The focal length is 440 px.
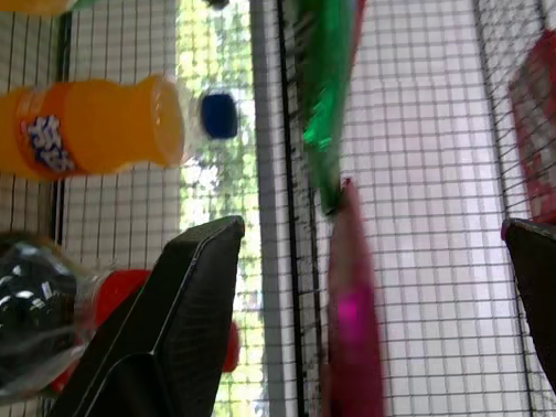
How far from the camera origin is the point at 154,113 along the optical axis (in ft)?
0.945

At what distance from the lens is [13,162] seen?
1.052 ft

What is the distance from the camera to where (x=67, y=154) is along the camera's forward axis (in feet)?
1.009

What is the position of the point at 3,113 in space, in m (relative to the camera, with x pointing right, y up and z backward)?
(-0.195, 0.068, -0.316)

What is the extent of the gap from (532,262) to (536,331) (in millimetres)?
14

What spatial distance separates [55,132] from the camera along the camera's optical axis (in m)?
0.300

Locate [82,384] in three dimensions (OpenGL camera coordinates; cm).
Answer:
(-2.6, -2.3, -5.8)

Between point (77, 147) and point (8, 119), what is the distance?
58 millimetres

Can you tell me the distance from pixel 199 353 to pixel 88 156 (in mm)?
270

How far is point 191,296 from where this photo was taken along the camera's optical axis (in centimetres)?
7.0

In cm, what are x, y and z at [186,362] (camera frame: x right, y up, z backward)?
(-1.4, -2.4, -6.8)

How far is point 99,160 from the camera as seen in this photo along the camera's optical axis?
12.26 inches

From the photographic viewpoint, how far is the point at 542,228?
8.7 centimetres

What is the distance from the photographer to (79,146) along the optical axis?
0.302 meters

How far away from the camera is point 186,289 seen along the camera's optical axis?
0.227ft
